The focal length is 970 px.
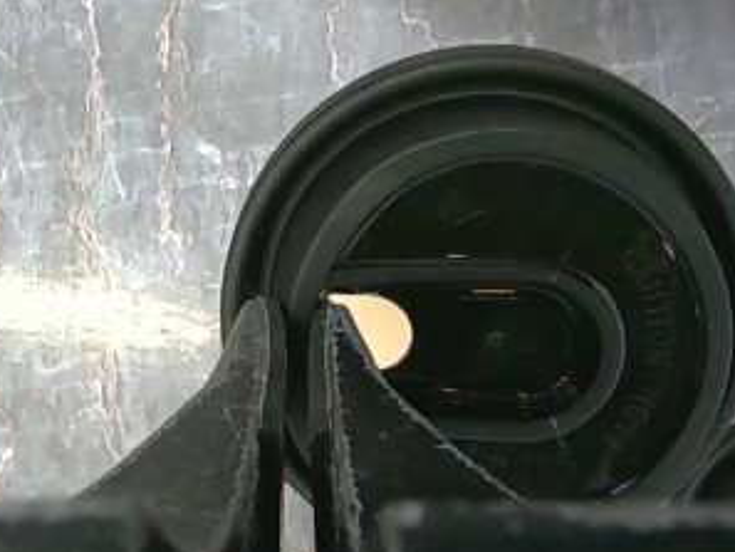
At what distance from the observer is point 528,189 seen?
153mm

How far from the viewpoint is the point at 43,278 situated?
0.334 meters

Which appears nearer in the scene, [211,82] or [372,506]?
[372,506]

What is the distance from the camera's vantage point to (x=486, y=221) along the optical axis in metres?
0.155

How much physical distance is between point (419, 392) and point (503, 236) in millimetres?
30

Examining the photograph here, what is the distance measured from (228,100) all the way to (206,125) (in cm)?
1.1

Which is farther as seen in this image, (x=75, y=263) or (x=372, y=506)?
(x=75, y=263)

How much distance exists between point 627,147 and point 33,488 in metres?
0.270

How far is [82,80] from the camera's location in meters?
0.323

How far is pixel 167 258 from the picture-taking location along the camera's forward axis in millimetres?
335

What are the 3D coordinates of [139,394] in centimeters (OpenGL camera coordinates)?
(-8.1, -4.2, -34.3)

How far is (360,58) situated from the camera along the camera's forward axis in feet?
1.071

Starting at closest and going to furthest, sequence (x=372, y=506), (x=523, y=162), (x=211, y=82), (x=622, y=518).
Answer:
(x=622, y=518)
(x=372, y=506)
(x=523, y=162)
(x=211, y=82)

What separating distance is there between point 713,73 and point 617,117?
0.200 metres

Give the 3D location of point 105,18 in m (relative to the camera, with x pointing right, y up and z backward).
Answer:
(-0.089, 0.088, -0.320)

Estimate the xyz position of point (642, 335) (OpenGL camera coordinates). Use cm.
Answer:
(4.4, -0.9, -16.1)

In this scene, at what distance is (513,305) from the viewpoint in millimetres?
161

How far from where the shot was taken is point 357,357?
4.68 inches

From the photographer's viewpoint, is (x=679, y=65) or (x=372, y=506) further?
(x=679, y=65)

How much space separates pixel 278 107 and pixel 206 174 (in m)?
0.034

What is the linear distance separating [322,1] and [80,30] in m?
0.083

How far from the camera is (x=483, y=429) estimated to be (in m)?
0.161

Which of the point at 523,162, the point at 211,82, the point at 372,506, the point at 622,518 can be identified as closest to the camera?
the point at 622,518
